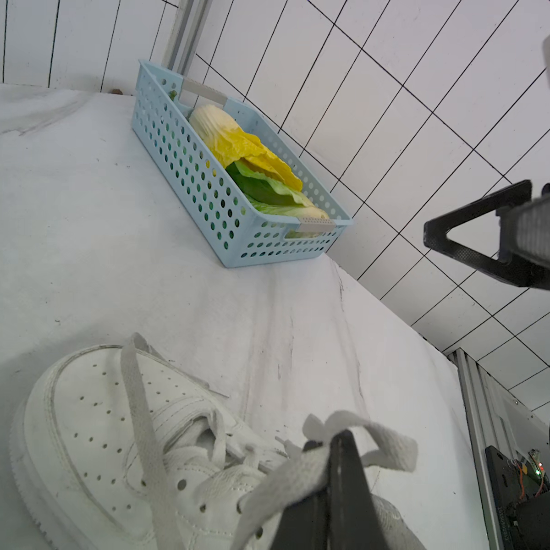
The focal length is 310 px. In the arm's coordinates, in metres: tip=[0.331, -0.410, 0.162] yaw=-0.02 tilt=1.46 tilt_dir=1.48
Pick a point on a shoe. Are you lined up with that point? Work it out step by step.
Shoe: pixel (114, 413)
Spot straight below the gripper: (218, 531)
Gap right in the image ≈ -0.058 m
Gap up in the image ≈ 0.040 m
Image right, in the arm's axes = (cos(yaw), sin(yaw)) = (cos(-0.02), sin(-0.02)) = (1.000, -0.020)
Image up, in the arm's axes = (-sin(yaw), cos(yaw)) = (0.020, 1.000)
Move = gap right · image right + gap up · image up = -0.058 · (1.000, -0.020) + 0.040 · (0.020, 1.000) = (-0.057, 0.041) m
Goal = tip + move = (0.331, -0.410) + (-0.057, 0.041) = (0.274, -0.369) m
Distance to move = √((-0.057)² + 0.041²) = 0.070 m
Lined up (within 0.02 m)? 0.070 ≥ 0.02, so no
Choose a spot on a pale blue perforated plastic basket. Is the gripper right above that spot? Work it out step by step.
Pale blue perforated plastic basket: pixel (251, 237)
Spot straight below the gripper: (218, 531)
Gap right in the image ≈ -0.021 m (measured in the arm's xy plane; from this camera angle, the point appears right of the landing spot)
Gap up in the image ≈ 0.241 m
Image right, in the arm's axes = (cos(yaw), sin(yaw)) = (cos(-0.02), sin(-0.02)) = (1.000, -0.020)
Image up, in the arm's axes = (-sin(yaw), cos(yaw)) = (0.020, 1.000)
Move = gap right · image right + gap up · image up = -0.021 · (1.000, -0.020) + 0.241 · (0.020, 1.000) = (-0.016, 0.241) m
Goal = tip + move = (0.331, -0.410) + (-0.016, 0.241) = (0.315, -0.169) m
Distance to move = √((-0.016)² + 0.241²) = 0.242 m
Lined up (within 0.02 m)? 0.242 ≥ 0.02, so no
